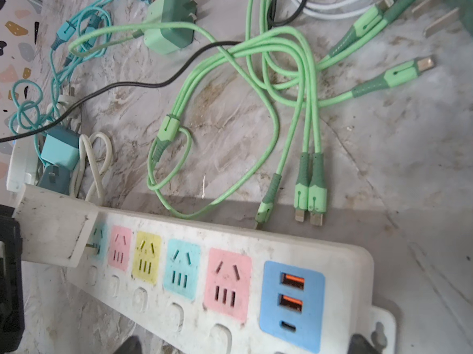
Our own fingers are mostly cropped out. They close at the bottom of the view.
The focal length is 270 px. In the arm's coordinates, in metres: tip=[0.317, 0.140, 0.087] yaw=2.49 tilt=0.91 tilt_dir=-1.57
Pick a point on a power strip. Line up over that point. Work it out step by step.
Power strip: pixel (255, 300)
Going straight down, the gripper lands at: (297, 329)
Error right in the picture ≈ -0.024 m
Error up in the picture ≈ 0.010 m
Picture right, in the arm's axes = (cos(yaw), sin(yaw)) = (cos(2.49), sin(2.49)) = (-0.795, 0.606)
Picture up, in the arm's axes = (-sin(yaw), cos(yaw)) = (-0.606, -0.795)
Move = error right × picture right + error up × picture up = -0.024 × (-0.795, 0.606) + 0.010 × (-0.606, -0.795) = (0.013, -0.022) m
Target = tip + move = (0.317, 0.140) + (0.013, -0.022) = (0.330, 0.118) m
Length of the move = √(0.013² + (-0.022)²) = 0.026 m
Lined up already (within 0.02 m)? 0.026 ≥ 0.02, so no
